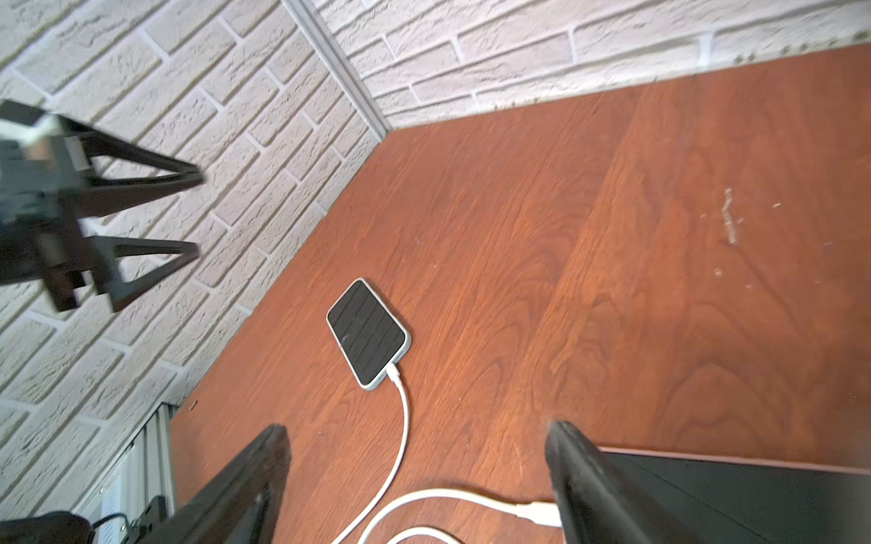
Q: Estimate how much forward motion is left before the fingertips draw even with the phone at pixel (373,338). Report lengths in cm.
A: 23.0
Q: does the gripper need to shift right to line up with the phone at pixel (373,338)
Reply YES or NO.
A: NO.
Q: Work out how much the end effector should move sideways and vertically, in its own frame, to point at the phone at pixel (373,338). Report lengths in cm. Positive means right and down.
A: -5.9, 14.9
